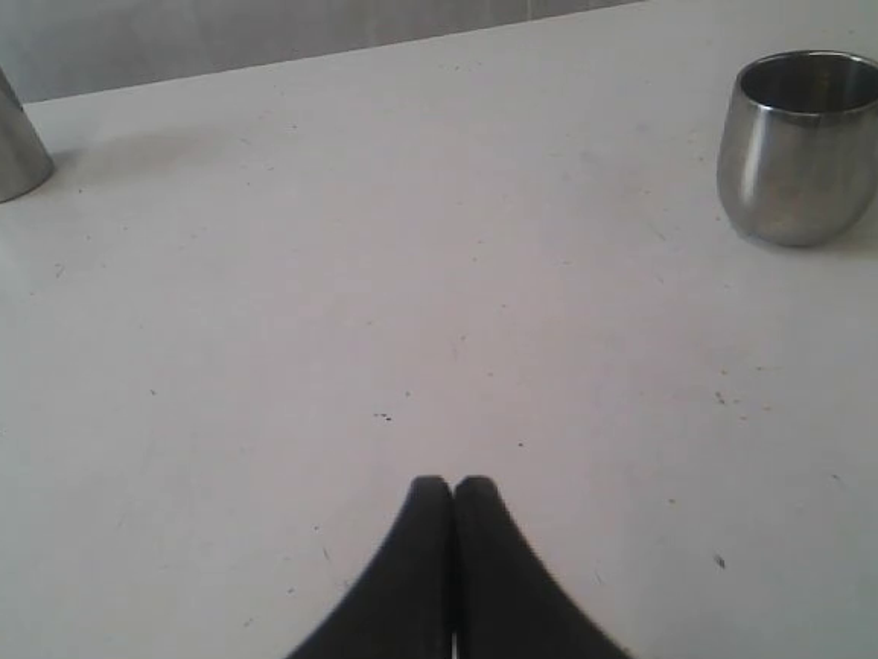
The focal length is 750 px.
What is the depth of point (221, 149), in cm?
56.4
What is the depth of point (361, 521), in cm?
27.9
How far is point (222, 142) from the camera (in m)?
0.58
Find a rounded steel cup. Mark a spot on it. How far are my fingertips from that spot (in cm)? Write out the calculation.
Where the fingertips would meet: pixel (452, 531), depth ≈ 12.0 cm
Rounded steel cup: pixel (805, 145), depth ≈ 33.3 cm
Forward = object depth − fingertip depth = 33.3 − 12.0 = 21.3 cm
Right of the fingertips ≈ 15.9 cm
Down from the fingertips ≈ -11.4 cm
Total distance = √(forward² + right² + down²) = √(21.3² + 15.9² + (-11.4)²) = 28.9 cm
